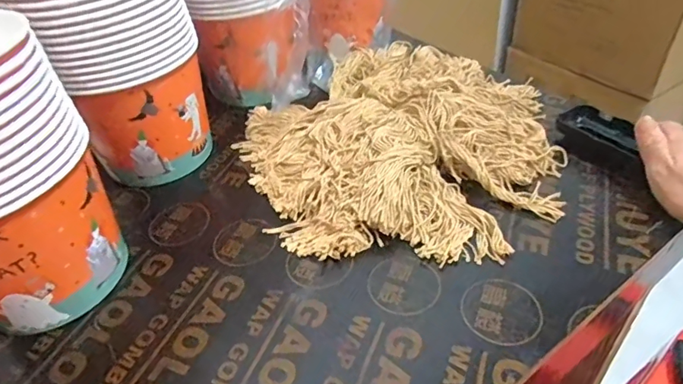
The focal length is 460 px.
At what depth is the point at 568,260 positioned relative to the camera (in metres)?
0.413

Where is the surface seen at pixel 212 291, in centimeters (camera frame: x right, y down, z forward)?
(-11.7, 9.1, 42.4)

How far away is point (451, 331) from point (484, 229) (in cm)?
11.5

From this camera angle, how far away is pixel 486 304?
1.268 ft

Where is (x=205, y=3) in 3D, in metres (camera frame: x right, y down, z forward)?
(-0.158, -0.219, 0.539)

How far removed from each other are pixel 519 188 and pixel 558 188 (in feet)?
0.124

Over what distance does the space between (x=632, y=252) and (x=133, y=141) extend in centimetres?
50.1

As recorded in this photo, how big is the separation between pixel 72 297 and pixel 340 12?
19.12 inches

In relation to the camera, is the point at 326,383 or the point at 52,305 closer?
the point at 326,383

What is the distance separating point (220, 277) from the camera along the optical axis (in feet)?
1.431

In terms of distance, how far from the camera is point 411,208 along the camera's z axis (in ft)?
1.474

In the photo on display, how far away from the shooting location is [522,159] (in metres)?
0.490

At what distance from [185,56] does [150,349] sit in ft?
0.990

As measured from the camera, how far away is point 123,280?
0.438 m

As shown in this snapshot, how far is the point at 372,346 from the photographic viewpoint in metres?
0.368

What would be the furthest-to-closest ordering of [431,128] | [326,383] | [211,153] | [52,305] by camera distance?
[211,153] → [431,128] → [52,305] → [326,383]

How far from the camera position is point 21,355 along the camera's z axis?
389 mm

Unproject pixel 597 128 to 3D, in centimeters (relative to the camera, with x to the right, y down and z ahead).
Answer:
(29.5, -7.4, 53.4)

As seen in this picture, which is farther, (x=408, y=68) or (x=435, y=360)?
(x=408, y=68)

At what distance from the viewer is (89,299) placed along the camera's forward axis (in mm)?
411

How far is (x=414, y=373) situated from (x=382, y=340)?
0.036 meters

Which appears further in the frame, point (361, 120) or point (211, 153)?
point (211, 153)

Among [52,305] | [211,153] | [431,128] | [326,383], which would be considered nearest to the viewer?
[326,383]
